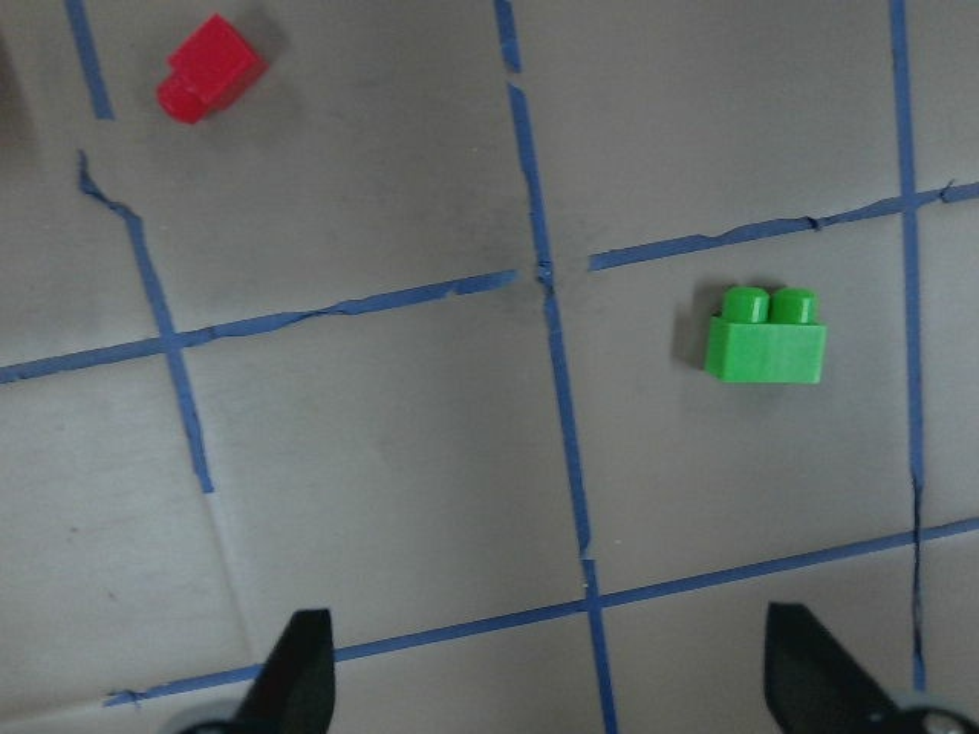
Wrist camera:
The lateral shift required before the jaws line up with the green block near (756, 344) is 147 millimetres right.
Viewed through the wrist-mounted camera, the green block near (756, 344) is displaced vertically from the gripper's boresight by 41 millimetres up.
Projected onto the approach axis, the distance from the fingertips to the green block near (756, 344) comes to 278 millimetres.
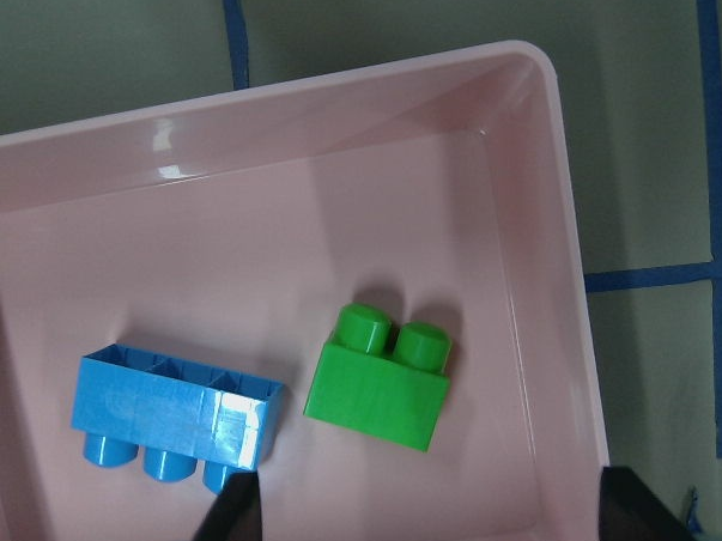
The lateral shift required before the jaws line up with the green block near (371, 389) is 19 millimetres left.
Projected onto the approach axis, the distance from the fingertips to the green block near (371, 389) comes to 109 millimetres.
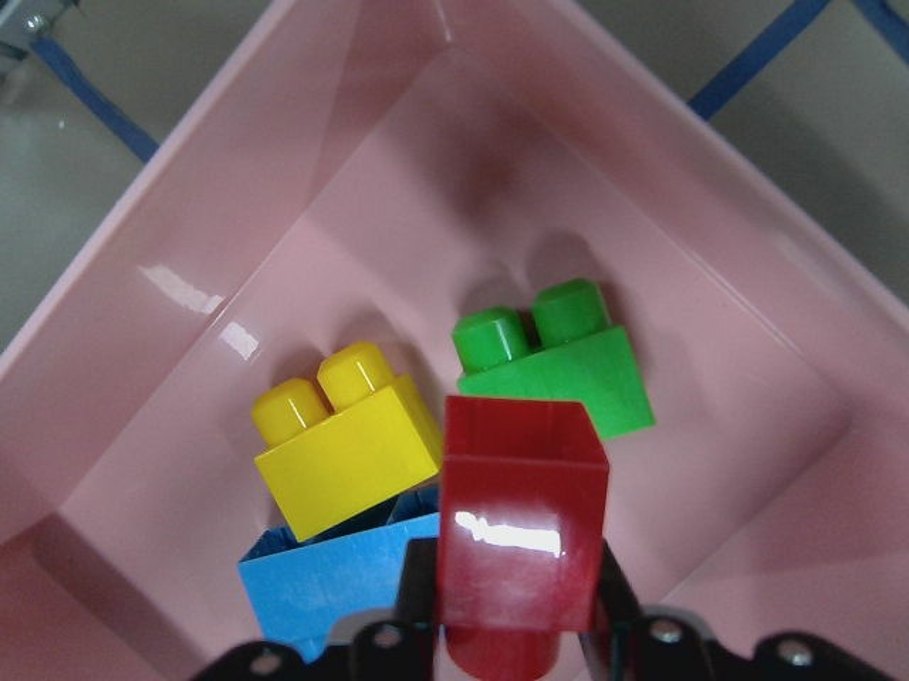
The lateral shift required before the jaws line up with the green block near (583, 362) is 31 millimetres right.
Projected onto the approach axis, the distance from the fingertips to the green block near (583, 362) comes to 73 millimetres.
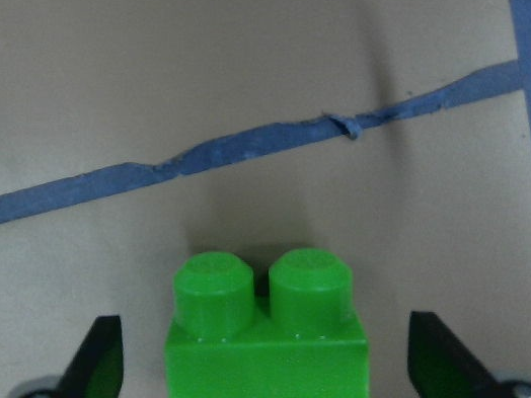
The lateral shift required before the jaws line up with the green block near (294, 342) is 8 millimetres right.
